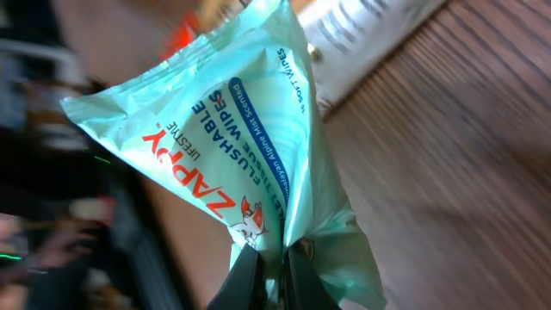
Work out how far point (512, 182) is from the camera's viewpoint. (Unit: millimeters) 122
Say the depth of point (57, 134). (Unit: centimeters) 29.8
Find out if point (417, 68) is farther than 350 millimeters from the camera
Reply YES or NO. NO.
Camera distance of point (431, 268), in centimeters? 14.4
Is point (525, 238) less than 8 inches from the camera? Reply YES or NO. YES.
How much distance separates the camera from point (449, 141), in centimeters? 13.6
